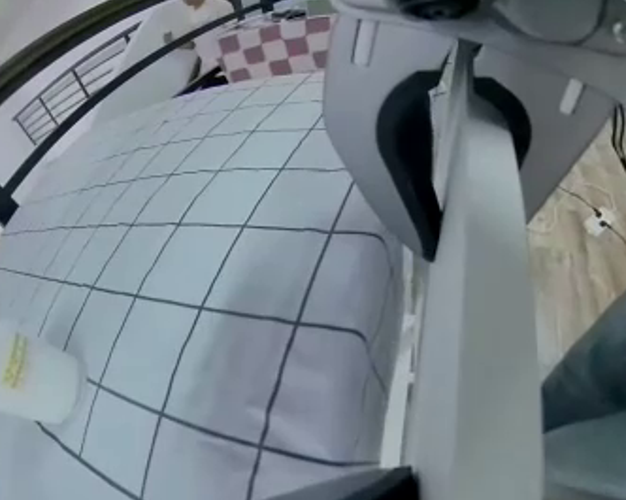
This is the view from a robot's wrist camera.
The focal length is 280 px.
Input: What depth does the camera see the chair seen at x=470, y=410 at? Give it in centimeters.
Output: 5 cm.
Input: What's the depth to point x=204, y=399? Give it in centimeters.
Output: 15 cm.
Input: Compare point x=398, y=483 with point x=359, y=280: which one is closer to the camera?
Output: Point x=398, y=483.
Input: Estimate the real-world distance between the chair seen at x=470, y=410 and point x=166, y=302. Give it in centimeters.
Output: 20 cm.
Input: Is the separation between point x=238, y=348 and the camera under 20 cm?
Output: Yes.
